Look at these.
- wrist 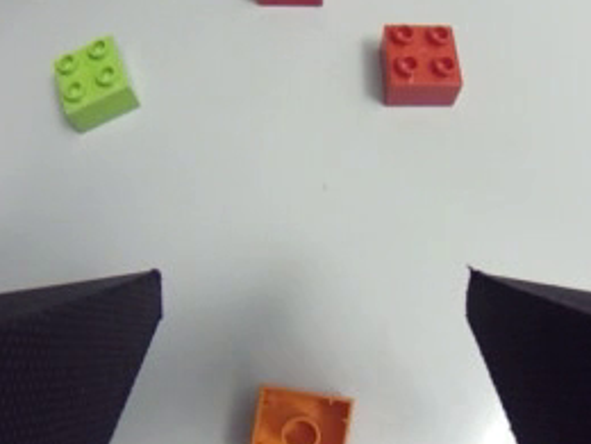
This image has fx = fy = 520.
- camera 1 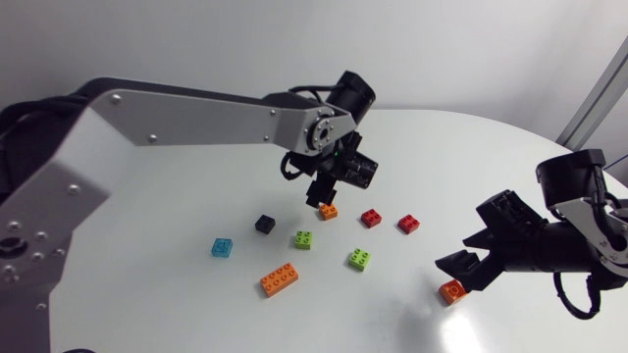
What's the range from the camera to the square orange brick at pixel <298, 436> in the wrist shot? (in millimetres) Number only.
168
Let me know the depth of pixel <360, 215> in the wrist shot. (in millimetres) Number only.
208
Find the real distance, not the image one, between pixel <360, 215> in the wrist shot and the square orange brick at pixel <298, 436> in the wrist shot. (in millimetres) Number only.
90
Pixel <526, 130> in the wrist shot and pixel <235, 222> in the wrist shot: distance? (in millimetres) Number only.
135
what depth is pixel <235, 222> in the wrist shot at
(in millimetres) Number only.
208
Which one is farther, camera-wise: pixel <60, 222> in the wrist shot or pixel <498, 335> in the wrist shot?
pixel <60, 222> in the wrist shot
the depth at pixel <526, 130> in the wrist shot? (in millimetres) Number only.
216
